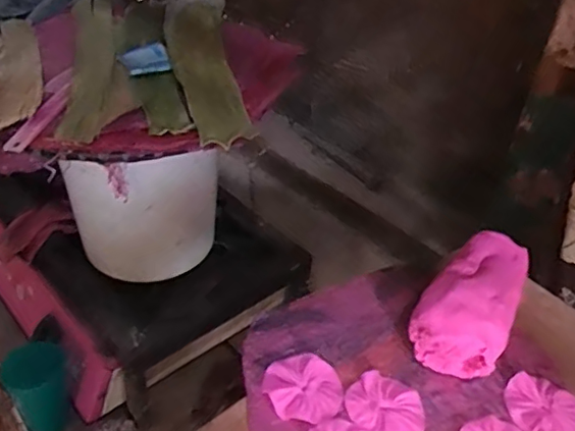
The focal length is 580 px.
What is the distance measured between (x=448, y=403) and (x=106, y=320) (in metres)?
0.42

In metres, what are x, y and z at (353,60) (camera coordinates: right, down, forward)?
(0.124, -0.295, 1.100)

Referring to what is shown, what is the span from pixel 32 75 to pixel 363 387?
529 mm

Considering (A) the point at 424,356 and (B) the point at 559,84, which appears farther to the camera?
(B) the point at 559,84

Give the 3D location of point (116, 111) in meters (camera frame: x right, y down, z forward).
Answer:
(-0.187, -0.113, 0.619)

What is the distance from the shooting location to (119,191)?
2.177ft

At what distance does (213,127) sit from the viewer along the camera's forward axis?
59.9cm

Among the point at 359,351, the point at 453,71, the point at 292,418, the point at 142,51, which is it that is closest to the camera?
the point at 292,418

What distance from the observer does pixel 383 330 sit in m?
0.68

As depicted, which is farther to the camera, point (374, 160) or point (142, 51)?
point (374, 160)

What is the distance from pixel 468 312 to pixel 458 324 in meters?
0.02

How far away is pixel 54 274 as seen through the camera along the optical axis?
80.3 centimetres

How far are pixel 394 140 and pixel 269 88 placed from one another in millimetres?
472

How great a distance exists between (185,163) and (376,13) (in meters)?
0.51

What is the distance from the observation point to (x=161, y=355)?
719mm

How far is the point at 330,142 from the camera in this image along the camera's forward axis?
1200 millimetres

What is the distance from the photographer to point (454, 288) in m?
0.64

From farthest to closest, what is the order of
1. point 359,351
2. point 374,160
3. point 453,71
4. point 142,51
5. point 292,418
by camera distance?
point 374,160 → point 453,71 → point 142,51 → point 359,351 → point 292,418

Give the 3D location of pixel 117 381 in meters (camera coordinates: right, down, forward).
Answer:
(-0.228, 0.223, 0.777)

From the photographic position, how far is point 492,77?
0.86 m

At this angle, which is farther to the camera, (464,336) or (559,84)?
(559,84)

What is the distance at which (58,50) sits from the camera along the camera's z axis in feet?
2.46

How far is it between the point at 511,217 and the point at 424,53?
31.1 centimetres
